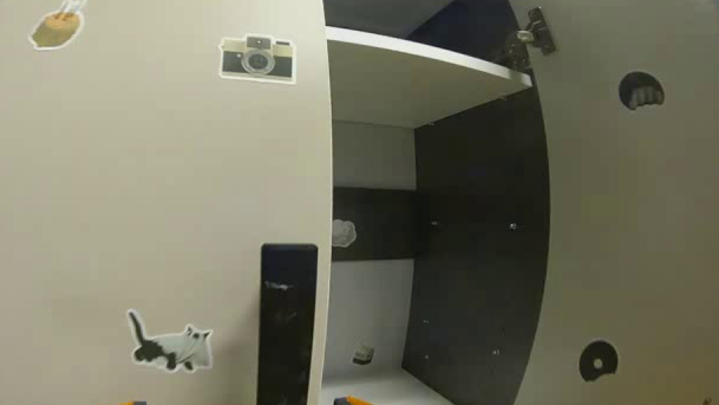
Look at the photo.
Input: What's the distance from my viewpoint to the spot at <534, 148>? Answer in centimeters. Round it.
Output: 38 centimeters
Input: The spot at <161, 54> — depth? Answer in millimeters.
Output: 200 millimeters
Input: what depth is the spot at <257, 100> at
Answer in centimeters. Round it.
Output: 22 centimeters
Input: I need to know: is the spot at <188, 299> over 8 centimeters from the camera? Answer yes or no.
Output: yes
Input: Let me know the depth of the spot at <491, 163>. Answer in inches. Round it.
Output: 18 inches
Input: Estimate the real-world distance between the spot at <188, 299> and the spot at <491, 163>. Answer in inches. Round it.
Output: 15 inches
